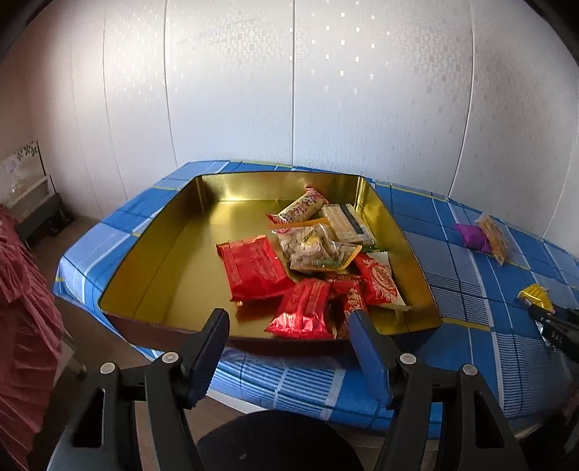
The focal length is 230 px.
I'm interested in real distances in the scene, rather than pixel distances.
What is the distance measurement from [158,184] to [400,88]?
1.922ft

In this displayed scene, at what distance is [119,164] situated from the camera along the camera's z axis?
2.447ft

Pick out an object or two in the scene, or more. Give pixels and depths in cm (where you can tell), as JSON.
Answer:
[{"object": "white panelled wall", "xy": [290, 85], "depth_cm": 43.4}, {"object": "red packet", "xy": [253, 267], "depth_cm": 21.6}, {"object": "gold tray", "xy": [160, 253], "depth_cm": 24.9}, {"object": "red cloth", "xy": [19, 319]}]

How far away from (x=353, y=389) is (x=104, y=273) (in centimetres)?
32.2

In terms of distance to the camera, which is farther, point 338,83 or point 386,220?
point 338,83

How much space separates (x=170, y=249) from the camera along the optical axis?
10.74 inches

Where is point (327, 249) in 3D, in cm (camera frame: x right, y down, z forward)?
(3.9, 1.4, 23.3)

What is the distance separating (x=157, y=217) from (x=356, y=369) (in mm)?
267

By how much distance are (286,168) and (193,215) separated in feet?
0.789

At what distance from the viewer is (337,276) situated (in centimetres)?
21.3

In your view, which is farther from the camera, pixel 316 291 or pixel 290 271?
pixel 290 271

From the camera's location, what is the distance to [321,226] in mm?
268

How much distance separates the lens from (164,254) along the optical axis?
25.8 cm

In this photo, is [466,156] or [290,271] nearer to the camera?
[290,271]

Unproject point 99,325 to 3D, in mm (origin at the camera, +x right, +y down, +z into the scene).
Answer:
(-741, 332, 603)

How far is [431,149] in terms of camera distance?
16.09 inches

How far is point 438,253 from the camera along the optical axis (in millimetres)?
270

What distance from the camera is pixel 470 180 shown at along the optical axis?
40.1 centimetres
